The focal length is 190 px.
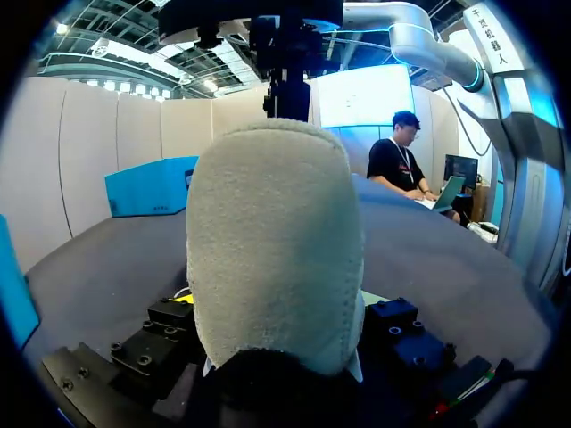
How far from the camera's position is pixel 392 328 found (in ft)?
0.18

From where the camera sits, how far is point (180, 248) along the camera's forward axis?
0.808ft

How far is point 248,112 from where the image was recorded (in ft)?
7.49

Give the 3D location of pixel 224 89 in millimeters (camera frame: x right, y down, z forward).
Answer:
(-1794, -3899, 4540)

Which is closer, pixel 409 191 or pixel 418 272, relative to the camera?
pixel 418 272

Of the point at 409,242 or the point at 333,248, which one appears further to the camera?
the point at 409,242

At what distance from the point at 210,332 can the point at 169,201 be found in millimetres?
449

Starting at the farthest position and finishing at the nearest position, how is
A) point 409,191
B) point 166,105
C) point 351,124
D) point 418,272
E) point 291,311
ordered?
point 166,105 → point 351,124 → point 409,191 → point 418,272 → point 291,311

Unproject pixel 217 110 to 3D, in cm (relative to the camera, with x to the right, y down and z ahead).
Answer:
(-101.0, -164.7, 240.5)

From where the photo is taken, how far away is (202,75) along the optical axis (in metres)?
3.93

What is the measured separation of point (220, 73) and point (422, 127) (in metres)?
5.32

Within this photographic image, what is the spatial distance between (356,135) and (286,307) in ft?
7.40

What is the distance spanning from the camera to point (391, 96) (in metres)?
1.28

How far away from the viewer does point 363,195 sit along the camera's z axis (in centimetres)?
50.7

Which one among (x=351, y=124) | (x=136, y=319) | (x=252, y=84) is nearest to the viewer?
(x=136, y=319)

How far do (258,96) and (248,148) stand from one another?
2.70 meters

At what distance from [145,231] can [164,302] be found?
33.3 cm

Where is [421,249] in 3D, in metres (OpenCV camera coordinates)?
(0.189, 0.042, 0.206)

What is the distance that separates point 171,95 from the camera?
397.5 centimetres

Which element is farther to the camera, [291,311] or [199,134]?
[199,134]

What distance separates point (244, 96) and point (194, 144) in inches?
39.48

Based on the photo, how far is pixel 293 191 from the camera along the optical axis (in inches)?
1.73

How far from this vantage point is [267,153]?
43 mm
